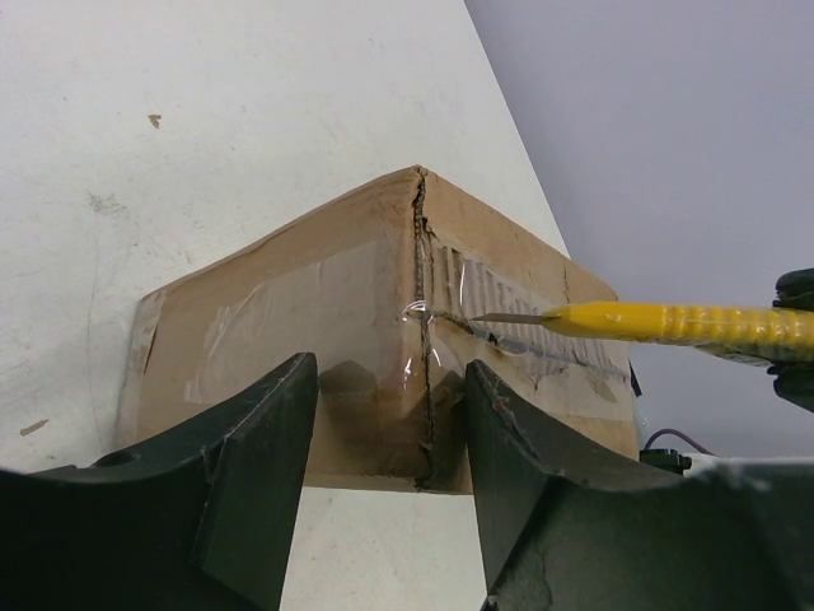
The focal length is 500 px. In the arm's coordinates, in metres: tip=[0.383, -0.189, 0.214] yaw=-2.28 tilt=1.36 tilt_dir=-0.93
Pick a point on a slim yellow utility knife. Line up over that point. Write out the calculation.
Slim yellow utility knife: pixel (753, 336)
Spot straight below the gripper: (387, 368)
Gap right in the image ≈ 0.036 m
Gap up in the image ≈ -0.001 m
Image right, in the arm's axes = (cos(yaw), sin(yaw)) = (cos(-2.28), sin(-2.28)) = (-0.651, -0.759)
Image up, in the arm's axes = (-sin(yaw), cos(yaw)) = (0.759, -0.651)
Move = gap right · image right + gap up · image up = 0.036 · (-0.651, -0.759) + (-0.001) · (0.759, -0.651) = (-0.024, -0.027) m
New position = tip + move = (0.383, -0.189) + (-0.024, -0.027) = (0.359, -0.216) m
Distance to move = √((-0.024)² + (-0.027)²) = 0.036 m
Already lined up (within 0.02 m)? 0.036 ≥ 0.02, so no
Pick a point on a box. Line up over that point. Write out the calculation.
Box: pixel (374, 283)
Spot straight below the gripper: (387, 368)
Gap right in the image ≈ -0.011 m
Gap up in the image ≈ 0.022 m
Image right, in the arm's axes = (cos(yaw), sin(yaw)) = (cos(-2.28), sin(-2.28)) = (-0.651, -0.759)
Image up, in the arm's axes = (-sin(yaw), cos(yaw)) = (0.759, -0.651)
Move = gap right · image right + gap up · image up = -0.011 · (-0.651, -0.759) + 0.022 · (0.759, -0.651) = (0.024, -0.006) m
New position = tip + move = (0.383, -0.189) + (0.024, -0.006) = (0.407, -0.195) m
Distance to move = √(0.024² + (-0.006)²) = 0.025 m
Already lined up (within 0.02 m)? 0.025 ≥ 0.02, so no
